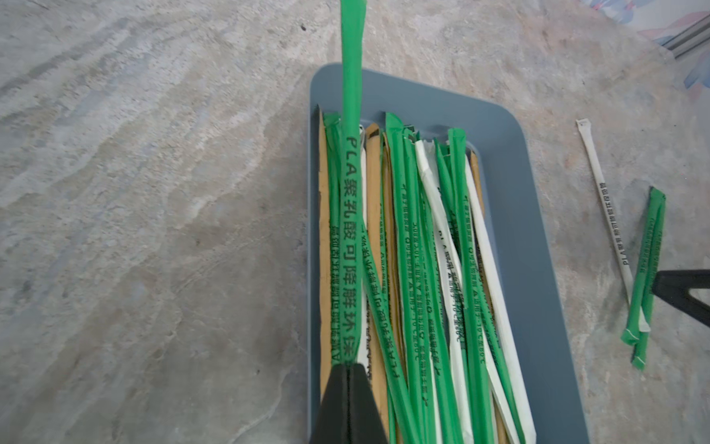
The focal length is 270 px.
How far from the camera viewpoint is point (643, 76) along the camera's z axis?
1.486 ft

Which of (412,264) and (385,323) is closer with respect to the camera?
(385,323)

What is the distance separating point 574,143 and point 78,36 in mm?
474

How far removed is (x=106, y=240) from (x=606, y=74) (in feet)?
2.020

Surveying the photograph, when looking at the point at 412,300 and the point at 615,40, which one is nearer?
the point at 412,300

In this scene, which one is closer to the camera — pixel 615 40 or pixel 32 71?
pixel 32 71

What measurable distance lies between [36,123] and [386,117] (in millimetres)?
214

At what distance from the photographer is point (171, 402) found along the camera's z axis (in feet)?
0.455

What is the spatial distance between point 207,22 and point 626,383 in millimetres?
477

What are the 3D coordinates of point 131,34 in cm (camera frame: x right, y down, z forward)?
(-15.0, -11.8, 17.6)

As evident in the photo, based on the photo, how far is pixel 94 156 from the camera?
152 millimetres

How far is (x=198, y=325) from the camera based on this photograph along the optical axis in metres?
0.151

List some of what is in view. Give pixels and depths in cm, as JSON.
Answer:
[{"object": "box", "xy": [525, 211], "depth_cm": 22.3}]

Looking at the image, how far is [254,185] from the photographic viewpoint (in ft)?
0.594

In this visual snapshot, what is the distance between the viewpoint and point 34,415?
0.393 feet

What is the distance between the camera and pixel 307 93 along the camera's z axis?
21.3 centimetres

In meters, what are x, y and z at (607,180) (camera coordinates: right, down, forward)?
(0.313, -0.048, 0.340)

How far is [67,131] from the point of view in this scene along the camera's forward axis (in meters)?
0.150
